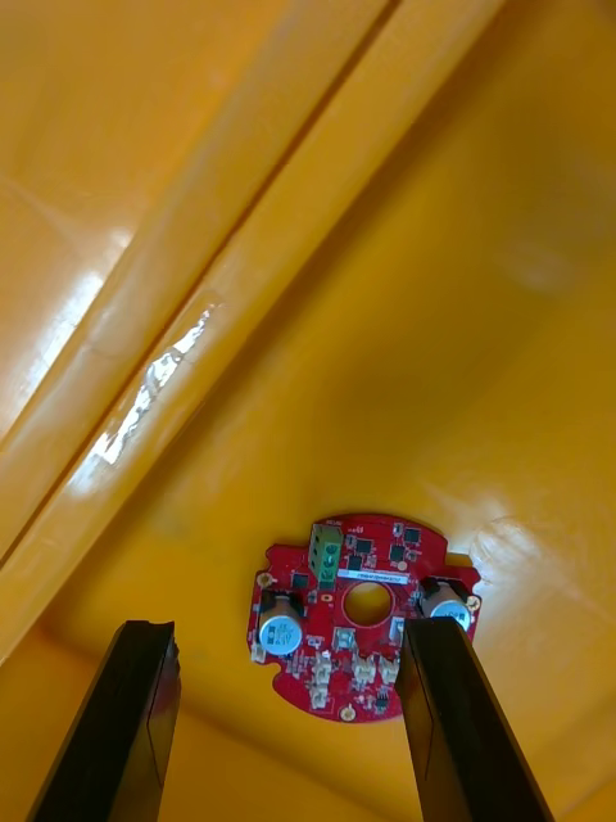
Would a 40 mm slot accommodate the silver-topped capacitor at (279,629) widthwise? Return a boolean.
true
